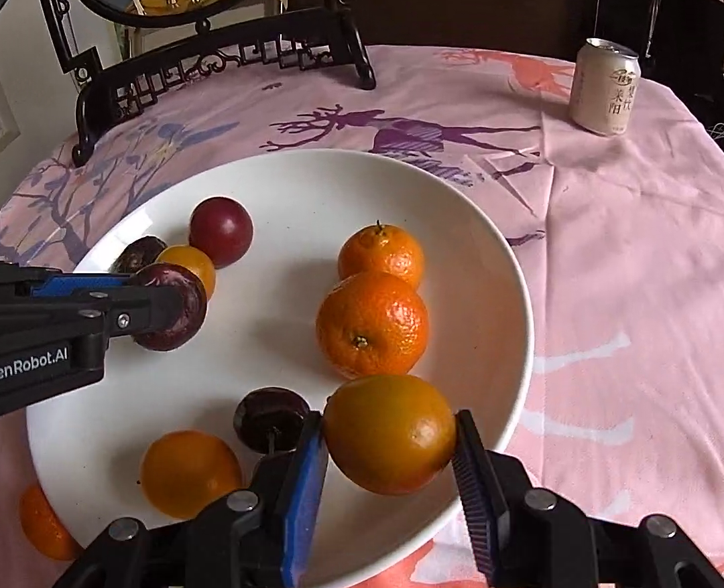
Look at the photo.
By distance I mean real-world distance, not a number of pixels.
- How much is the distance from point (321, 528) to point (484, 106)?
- 0.384 metres
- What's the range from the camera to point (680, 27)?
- 1.491 metres
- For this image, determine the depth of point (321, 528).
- 0.132 metres
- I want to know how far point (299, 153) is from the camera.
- 0.259 metres
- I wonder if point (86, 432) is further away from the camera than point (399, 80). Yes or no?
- No
